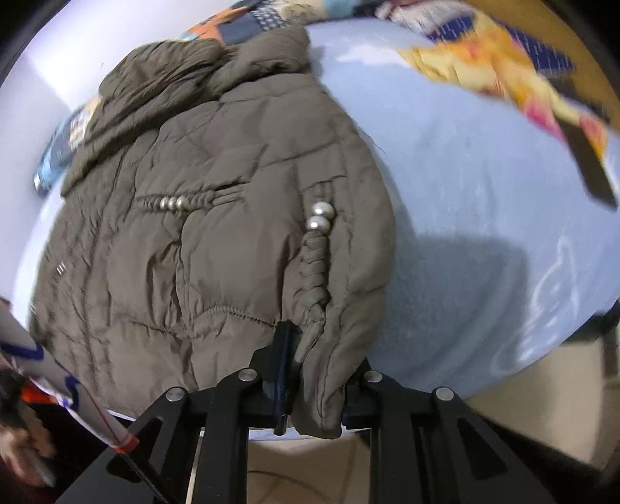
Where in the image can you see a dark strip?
(593,166)

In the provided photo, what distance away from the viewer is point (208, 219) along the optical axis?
0.14 m

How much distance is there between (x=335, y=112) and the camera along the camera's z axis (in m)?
0.14

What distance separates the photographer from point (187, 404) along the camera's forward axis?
0.06 meters

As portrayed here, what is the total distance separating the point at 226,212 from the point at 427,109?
0.711 ft

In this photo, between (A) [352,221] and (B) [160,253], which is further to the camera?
(B) [160,253]

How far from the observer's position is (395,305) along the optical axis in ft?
0.41

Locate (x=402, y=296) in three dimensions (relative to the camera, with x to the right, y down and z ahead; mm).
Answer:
(54, 17, 125)

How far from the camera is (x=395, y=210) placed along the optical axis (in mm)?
144

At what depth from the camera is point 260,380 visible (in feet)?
0.25

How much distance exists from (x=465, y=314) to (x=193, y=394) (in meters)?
0.14

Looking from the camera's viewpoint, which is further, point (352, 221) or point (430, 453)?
point (352, 221)

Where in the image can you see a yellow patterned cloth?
[500, 65]

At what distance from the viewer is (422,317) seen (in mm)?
118

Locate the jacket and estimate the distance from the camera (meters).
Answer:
(202, 240), 0.130 meters

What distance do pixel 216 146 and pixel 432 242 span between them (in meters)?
0.17

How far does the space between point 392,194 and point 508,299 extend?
0.10 m

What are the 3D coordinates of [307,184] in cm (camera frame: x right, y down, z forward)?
(0.1, -4.5, 12.6)

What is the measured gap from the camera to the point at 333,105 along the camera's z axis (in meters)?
0.15

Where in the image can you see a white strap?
(58,380)

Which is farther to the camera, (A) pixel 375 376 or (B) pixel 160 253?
(B) pixel 160 253
